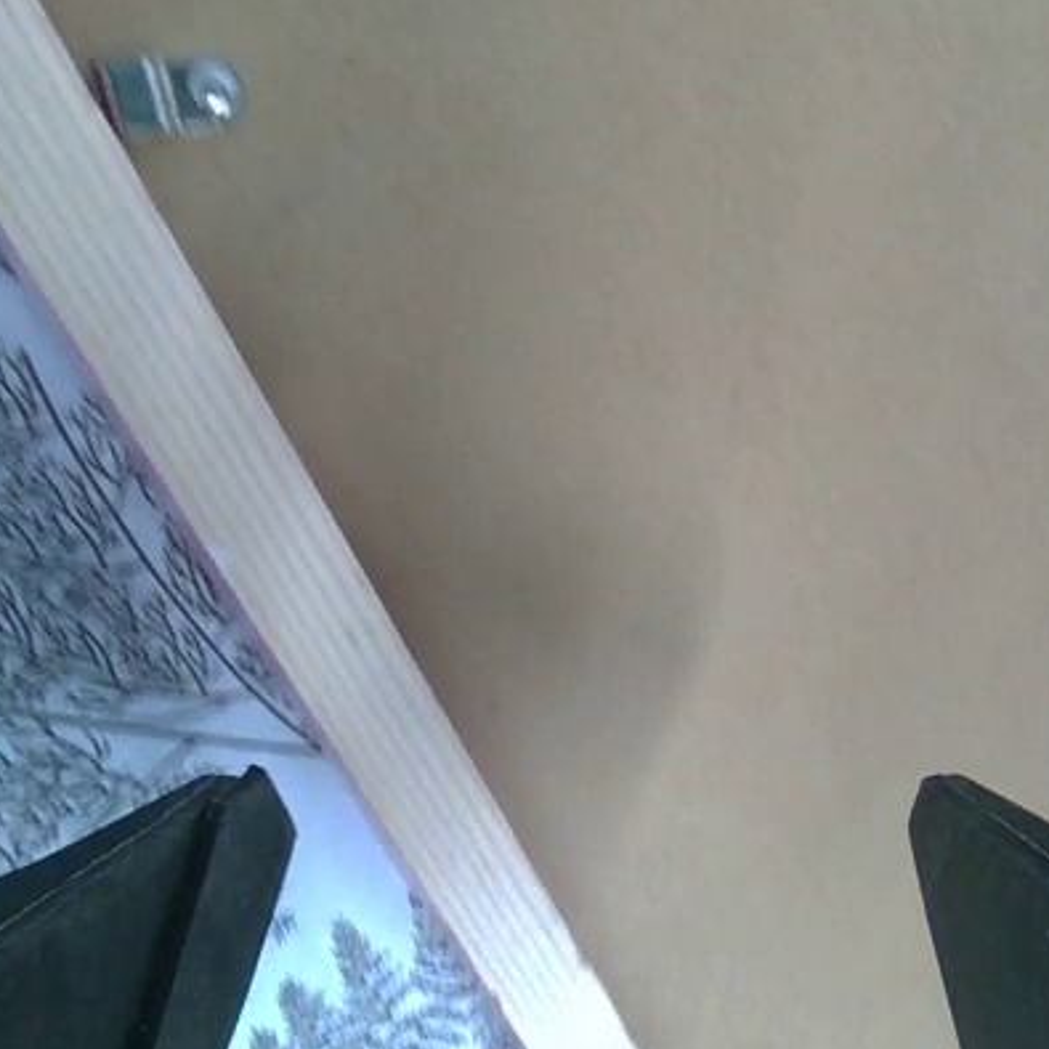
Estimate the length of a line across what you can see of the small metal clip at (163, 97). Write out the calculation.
True span ≈ 1.6 cm
Opposite edges: (98, 103), (241, 90)
Span in pixels = √((241 - 98)² + (103 - 90)²) = 144 px
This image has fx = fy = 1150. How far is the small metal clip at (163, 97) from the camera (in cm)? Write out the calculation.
Depth = focal length × true span / span in pixels = 1150 × 1.6 / 144 = 12.8 cm
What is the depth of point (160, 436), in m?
0.14
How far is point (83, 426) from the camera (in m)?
0.14
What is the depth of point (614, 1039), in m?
0.19
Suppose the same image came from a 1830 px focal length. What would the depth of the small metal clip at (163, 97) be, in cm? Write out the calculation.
Depth = focal length × true span / span in pixels = 1830 × 1.6 / 144 = 20.3 cm
